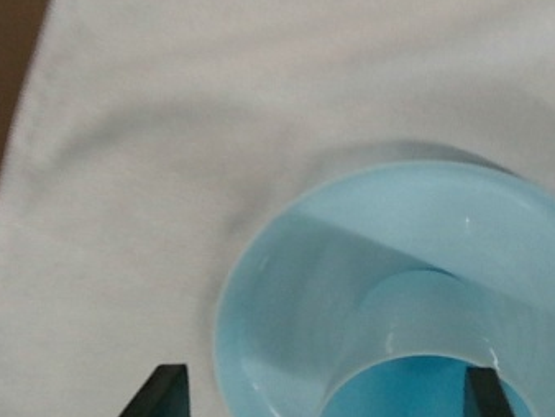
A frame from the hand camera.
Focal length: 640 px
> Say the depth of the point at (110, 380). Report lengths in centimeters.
32.5 cm
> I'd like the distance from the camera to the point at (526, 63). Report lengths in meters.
0.237 m
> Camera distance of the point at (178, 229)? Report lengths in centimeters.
28.9 cm
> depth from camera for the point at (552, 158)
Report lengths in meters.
0.247 m
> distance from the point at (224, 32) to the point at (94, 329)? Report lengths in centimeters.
15.5 cm
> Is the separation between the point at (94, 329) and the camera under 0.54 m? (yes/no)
yes
